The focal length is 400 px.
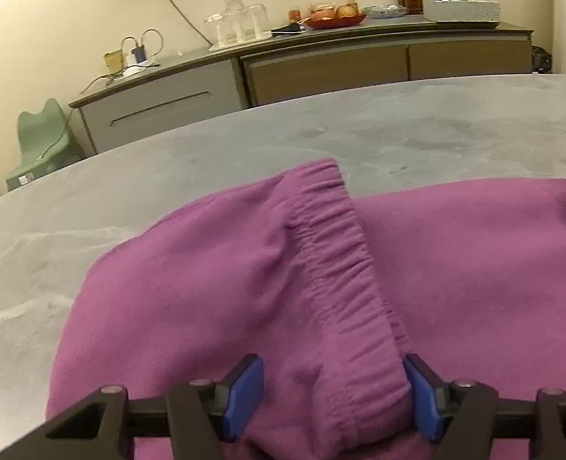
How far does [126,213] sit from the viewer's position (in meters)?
0.377

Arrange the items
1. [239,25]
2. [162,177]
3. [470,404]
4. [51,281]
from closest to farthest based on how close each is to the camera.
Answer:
[470,404], [51,281], [162,177], [239,25]

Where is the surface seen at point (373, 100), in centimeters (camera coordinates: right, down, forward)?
(11.8, -17.7, 51.3)

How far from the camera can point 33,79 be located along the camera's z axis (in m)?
1.480

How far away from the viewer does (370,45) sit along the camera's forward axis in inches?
47.99

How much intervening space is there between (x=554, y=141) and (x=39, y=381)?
0.516m

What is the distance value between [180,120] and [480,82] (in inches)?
42.40

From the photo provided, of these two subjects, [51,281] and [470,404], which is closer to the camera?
[470,404]

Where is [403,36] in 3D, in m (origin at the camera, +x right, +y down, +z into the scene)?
(0.392, -0.680, 1.225)

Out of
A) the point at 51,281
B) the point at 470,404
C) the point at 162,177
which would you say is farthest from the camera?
the point at 162,177

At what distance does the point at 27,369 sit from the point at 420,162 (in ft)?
1.207

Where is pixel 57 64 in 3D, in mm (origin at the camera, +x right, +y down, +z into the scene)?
(-1012, -752, 1465)

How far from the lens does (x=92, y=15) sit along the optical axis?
1.378m

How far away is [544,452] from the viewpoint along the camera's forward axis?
0.056 meters

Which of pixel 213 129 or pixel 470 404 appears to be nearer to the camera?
pixel 470 404

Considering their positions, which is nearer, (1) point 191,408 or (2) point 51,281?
(1) point 191,408

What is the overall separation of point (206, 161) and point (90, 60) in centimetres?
145.3

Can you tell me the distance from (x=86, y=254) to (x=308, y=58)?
110.5 centimetres

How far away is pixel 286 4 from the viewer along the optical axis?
4.715 ft

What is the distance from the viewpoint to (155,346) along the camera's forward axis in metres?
0.147

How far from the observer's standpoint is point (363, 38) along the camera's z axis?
1.231 m

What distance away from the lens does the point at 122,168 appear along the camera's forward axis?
0.484 metres

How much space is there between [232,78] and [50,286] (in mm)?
1141
